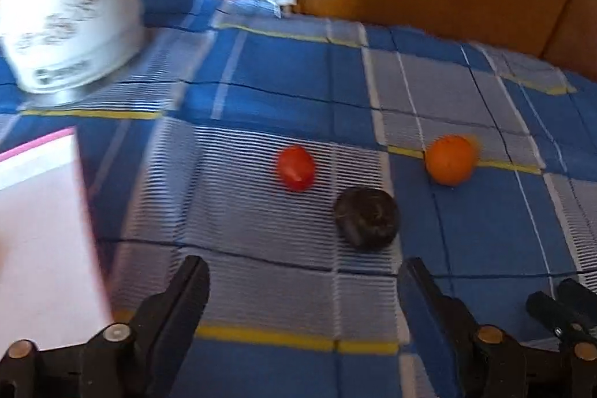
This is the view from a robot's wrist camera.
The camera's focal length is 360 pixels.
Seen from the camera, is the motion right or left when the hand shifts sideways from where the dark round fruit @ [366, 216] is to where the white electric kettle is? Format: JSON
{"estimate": "left"}
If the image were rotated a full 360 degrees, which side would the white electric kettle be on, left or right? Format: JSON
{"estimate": "left"}
